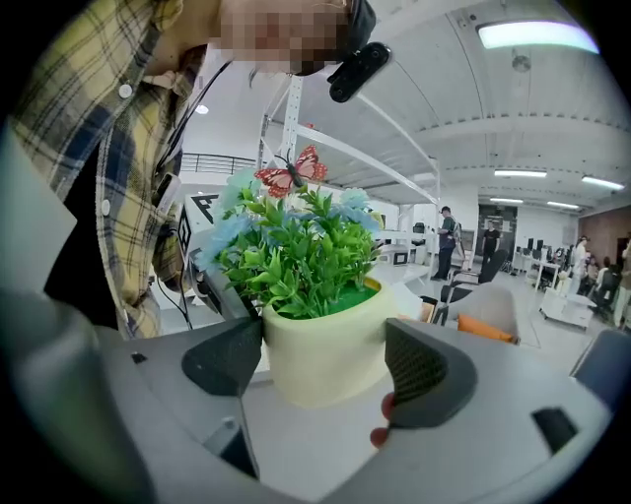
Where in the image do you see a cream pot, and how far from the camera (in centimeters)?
[326, 345], 6.6 centimeters

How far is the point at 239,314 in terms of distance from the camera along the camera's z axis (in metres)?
0.12

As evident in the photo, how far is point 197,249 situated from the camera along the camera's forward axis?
137mm

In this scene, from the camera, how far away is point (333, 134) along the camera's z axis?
0.79 meters

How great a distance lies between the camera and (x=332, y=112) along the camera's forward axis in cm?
57.4

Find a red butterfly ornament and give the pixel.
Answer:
(292, 175)

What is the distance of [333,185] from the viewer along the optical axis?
937 mm

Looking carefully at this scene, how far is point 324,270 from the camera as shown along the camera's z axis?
87mm

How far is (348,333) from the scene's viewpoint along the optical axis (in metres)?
0.07
